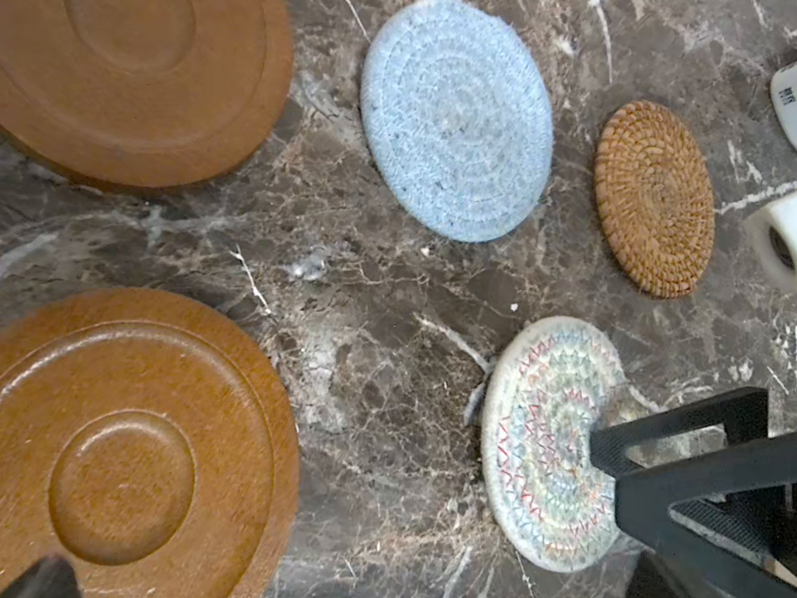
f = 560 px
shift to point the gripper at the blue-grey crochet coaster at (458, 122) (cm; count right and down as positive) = [4.6, -3.2]
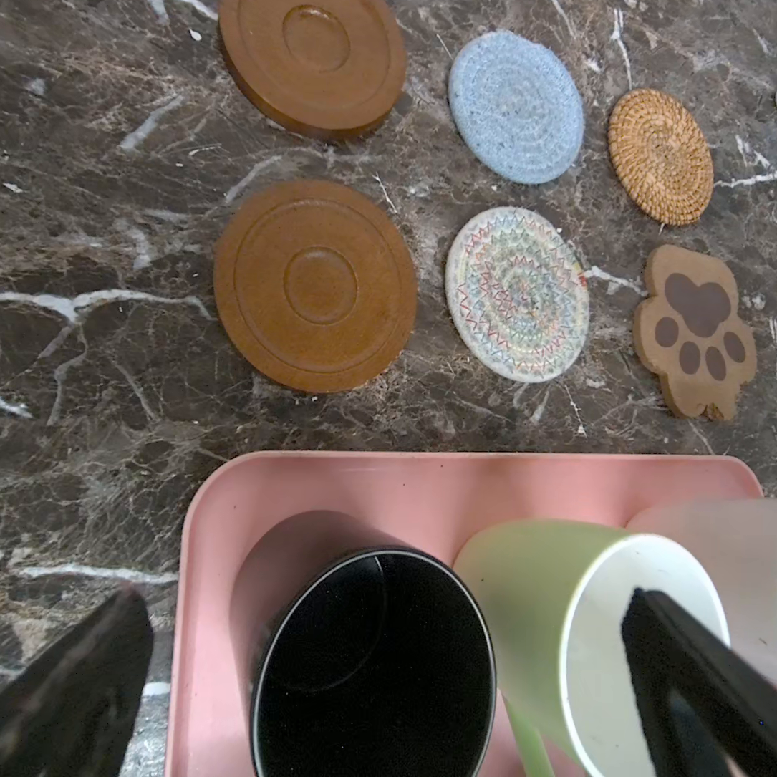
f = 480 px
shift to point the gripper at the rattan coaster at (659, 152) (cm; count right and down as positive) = [21.2, -4.5]
